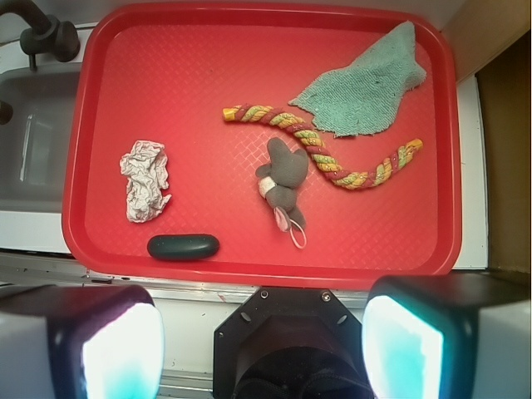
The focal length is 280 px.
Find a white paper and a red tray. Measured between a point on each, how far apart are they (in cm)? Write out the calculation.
White paper: pixel (145, 182), depth ≈ 25.4 cm
Red tray: pixel (266, 275), depth ≈ 27.0 cm
Gap in the image plane ≈ 14.5 cm
Depth gap = 27.0 - 25.4 = 1.6 cm
Straight-line distance = √(gap in the image plane² + depth gap²) = √(14.5² + 1.6²) = 14.6 cm
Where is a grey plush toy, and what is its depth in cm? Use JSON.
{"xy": [283, 178], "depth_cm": 25.5}
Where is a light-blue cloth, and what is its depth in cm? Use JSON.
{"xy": [366, 87], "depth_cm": 28.6}
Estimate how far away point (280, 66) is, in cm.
29.8
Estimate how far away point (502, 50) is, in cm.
22.5
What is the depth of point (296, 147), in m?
0.287
